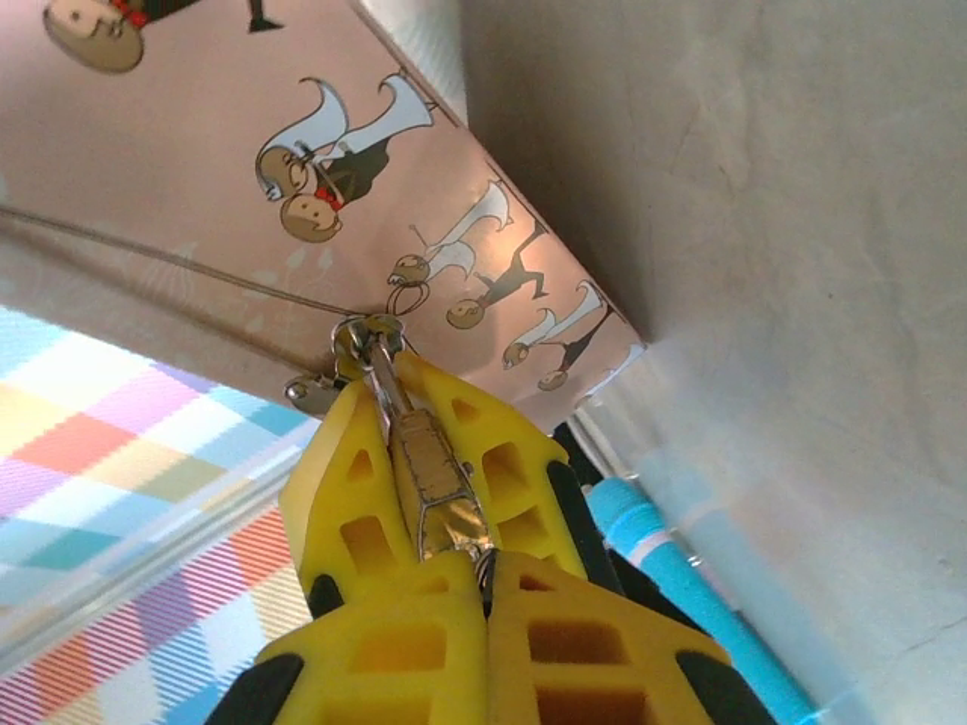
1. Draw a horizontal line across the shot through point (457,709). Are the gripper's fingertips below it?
No.
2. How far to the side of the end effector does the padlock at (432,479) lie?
Around 1.0 centimetres left.
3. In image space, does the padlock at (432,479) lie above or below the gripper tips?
In the image, the padlock at (432,479) is above the gripper tips.
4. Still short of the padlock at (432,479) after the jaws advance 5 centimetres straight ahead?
No.
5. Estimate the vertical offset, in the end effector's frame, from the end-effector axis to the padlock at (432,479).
I'd say 0.5 centimetres up.
